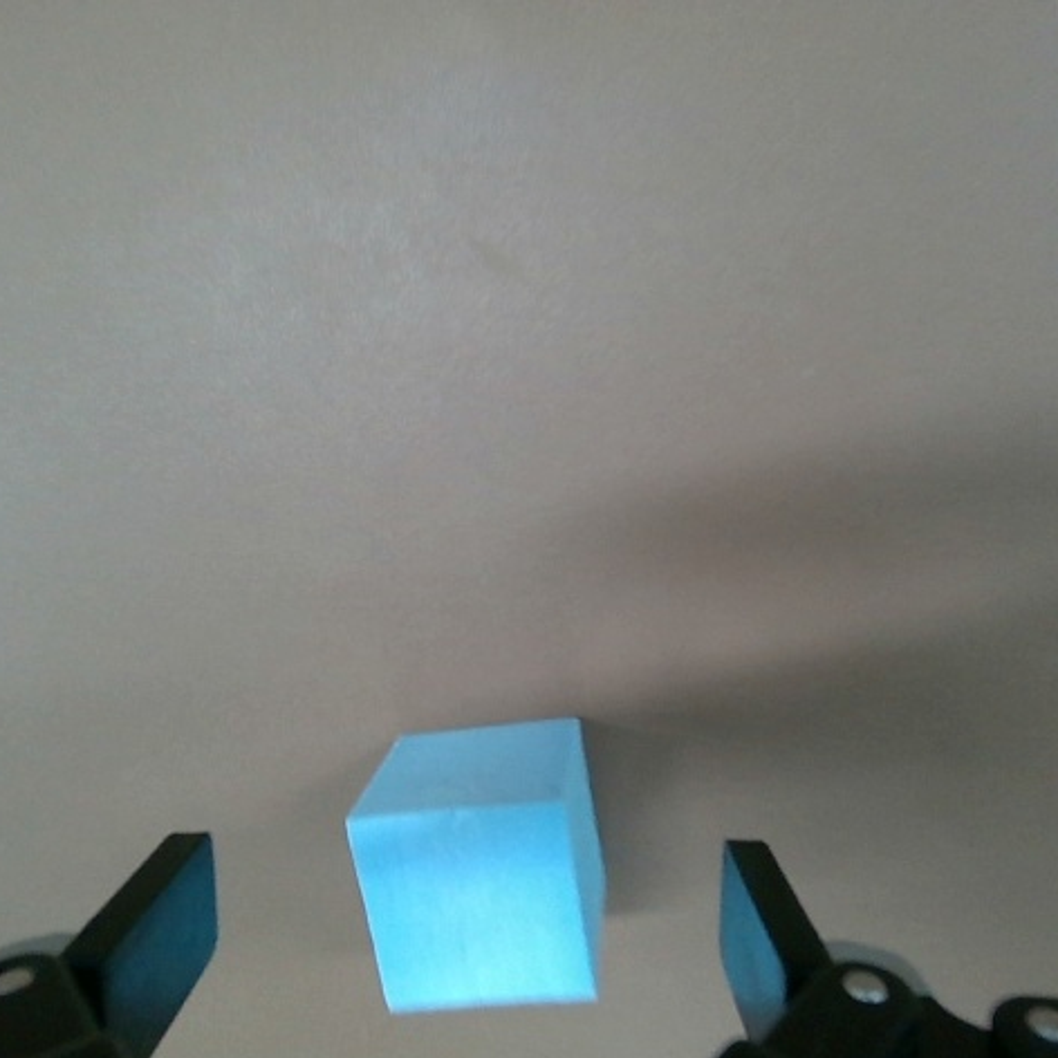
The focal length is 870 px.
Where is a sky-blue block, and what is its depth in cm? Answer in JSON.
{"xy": [478, 864], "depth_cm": 21.8}
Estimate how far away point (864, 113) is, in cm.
24.2
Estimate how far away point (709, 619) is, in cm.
27.3
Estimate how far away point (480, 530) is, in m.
0.276
